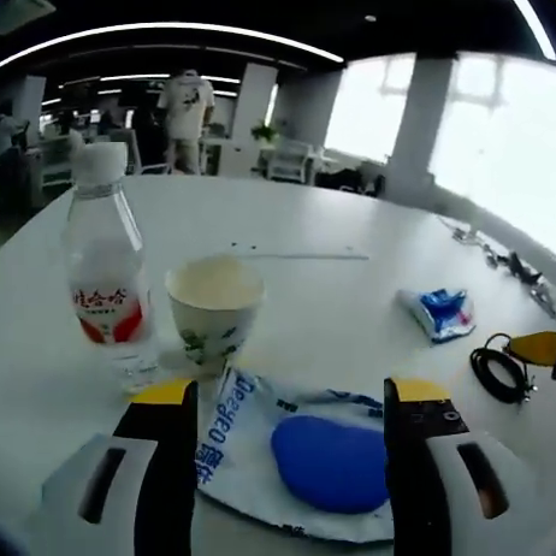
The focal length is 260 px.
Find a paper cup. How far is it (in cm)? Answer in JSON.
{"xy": [217, 291], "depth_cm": 18.2}
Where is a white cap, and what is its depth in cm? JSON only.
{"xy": [99, 164], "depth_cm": 8.7}
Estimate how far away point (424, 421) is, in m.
0.063
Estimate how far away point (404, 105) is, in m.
2.441
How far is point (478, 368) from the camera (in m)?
0.247
